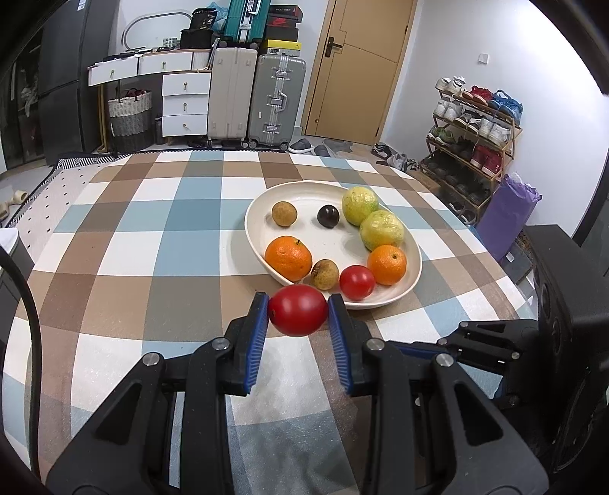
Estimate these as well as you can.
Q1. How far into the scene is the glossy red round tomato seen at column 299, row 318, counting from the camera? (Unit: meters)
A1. 0.114 m

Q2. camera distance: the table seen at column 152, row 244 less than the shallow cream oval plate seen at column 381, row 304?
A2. no

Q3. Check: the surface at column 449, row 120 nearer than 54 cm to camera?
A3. no

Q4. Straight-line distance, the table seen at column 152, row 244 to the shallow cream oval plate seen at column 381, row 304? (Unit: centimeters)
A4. 24.0 cm

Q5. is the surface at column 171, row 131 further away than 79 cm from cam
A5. yes

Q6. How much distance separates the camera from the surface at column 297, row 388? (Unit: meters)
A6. 0.148 m

